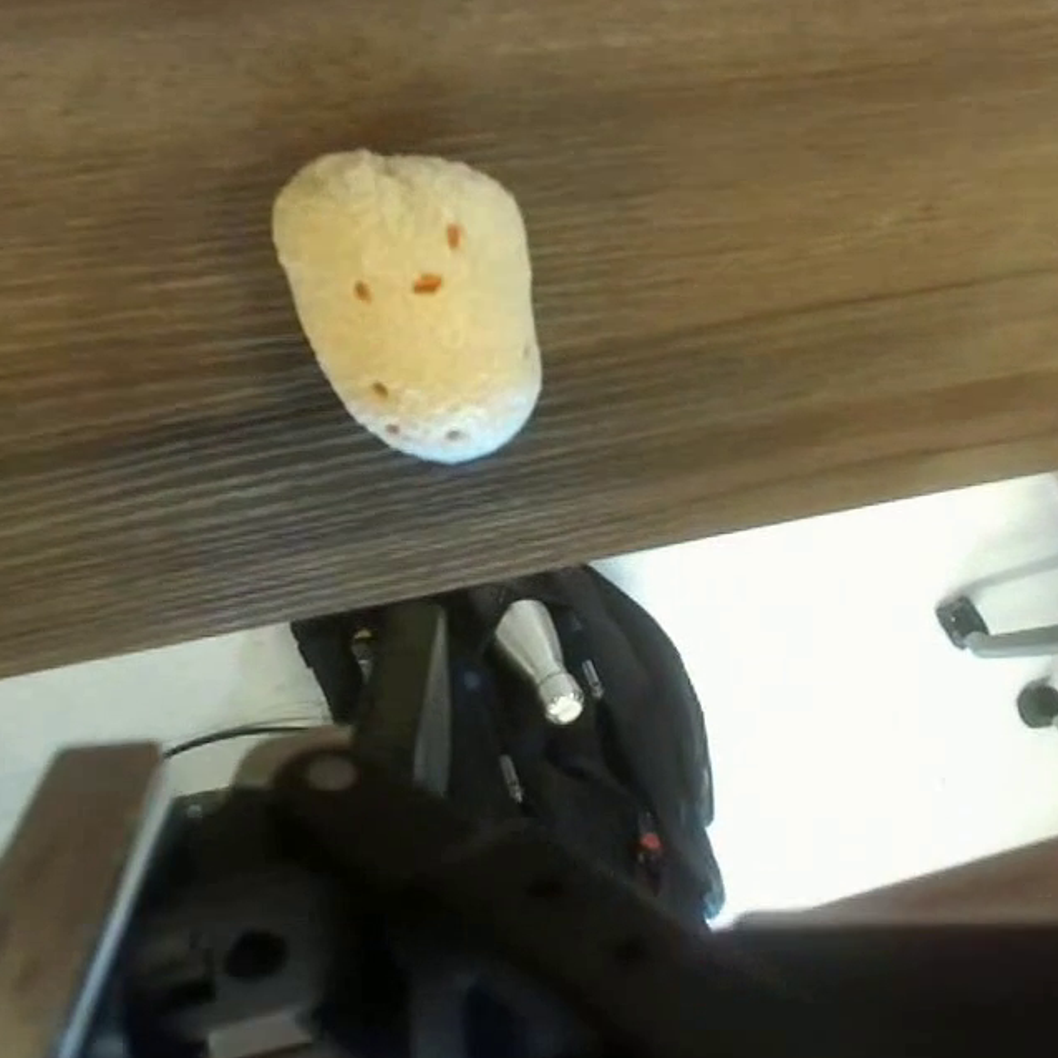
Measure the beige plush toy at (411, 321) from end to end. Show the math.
Real size ≈ 4.9 cm
Endpoints: (388, 156), (431, 460)
Size in the image = √((431 − 388)² + (460 − 156)²) = 307 px
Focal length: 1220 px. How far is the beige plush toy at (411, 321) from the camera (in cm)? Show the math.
Distance from the camera = focal length × real size / size in the image = 1220 × 4.9 / 307 = 19.5 cm
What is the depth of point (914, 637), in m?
1.501
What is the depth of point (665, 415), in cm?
25.6
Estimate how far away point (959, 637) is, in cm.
146.4
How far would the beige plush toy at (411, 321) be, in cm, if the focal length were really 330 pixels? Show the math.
Distance from the camera = focal length × real size / size in the image = 330 × 4.9 / 307 = 5.3 cm
